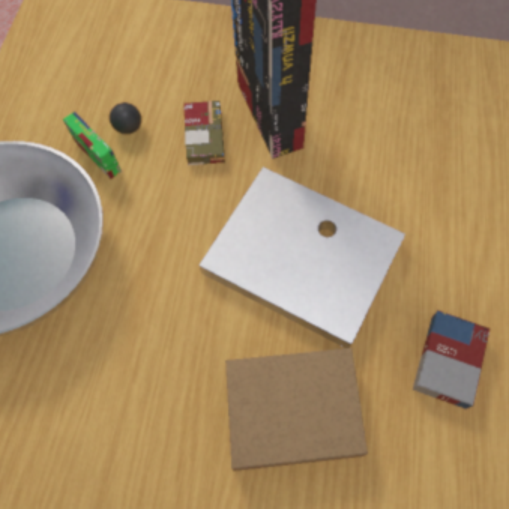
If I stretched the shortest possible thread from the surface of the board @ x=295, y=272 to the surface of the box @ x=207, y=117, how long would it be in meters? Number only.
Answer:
0.036
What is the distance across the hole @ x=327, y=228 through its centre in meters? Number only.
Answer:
0.016
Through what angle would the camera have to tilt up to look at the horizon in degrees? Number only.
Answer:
66
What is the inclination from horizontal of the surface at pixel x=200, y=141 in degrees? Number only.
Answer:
0
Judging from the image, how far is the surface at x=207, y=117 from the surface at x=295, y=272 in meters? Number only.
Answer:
0.163
